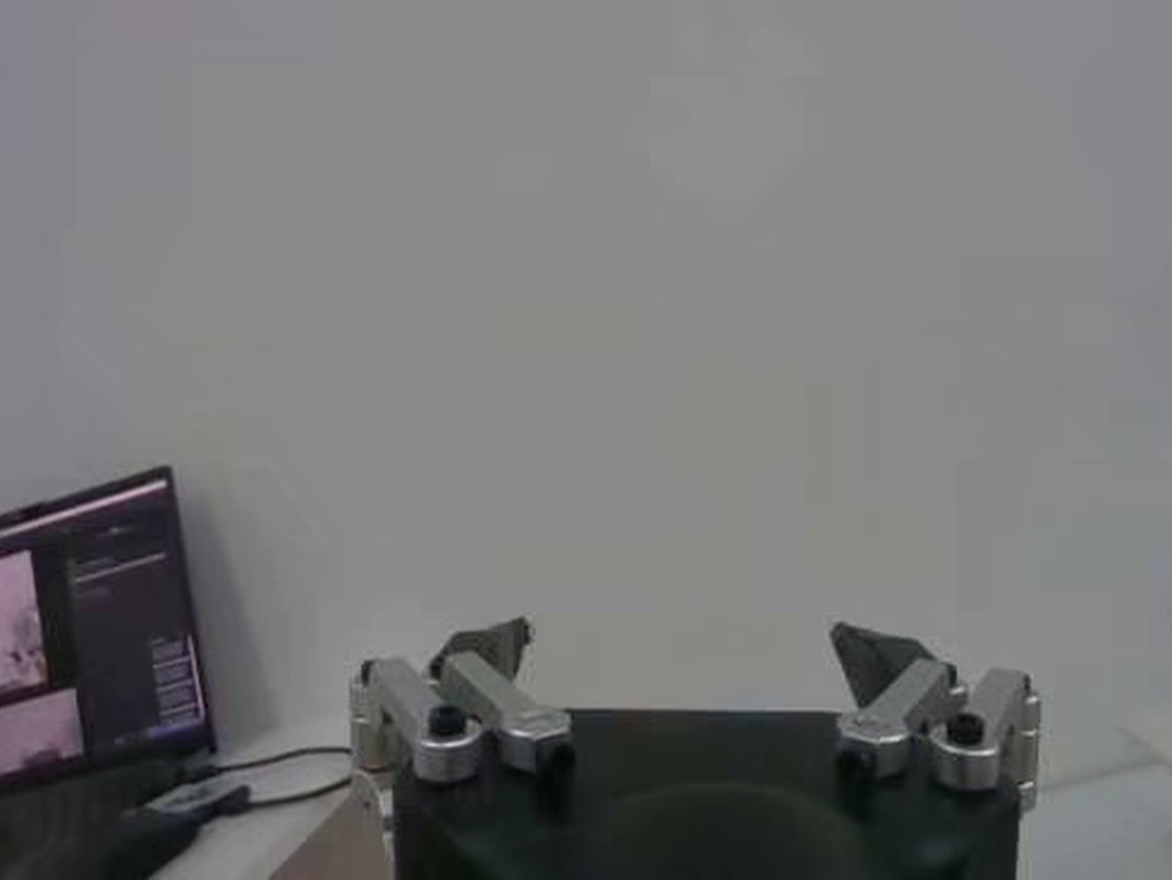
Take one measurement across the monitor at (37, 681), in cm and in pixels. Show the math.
Physical size ≈ 22.9 cm
Edge pixels: (0, 517), (59, 778)
Apparent size = √((59 − 0)² + (778 − 517)²) = 268 px
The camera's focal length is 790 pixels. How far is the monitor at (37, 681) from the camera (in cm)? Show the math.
Depth = focal length × physical size / apparent size = 790 × 22.9 / 268 = 67.5 cm
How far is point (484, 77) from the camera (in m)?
0.655
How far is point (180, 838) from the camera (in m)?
0.458
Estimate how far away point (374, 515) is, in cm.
67.3
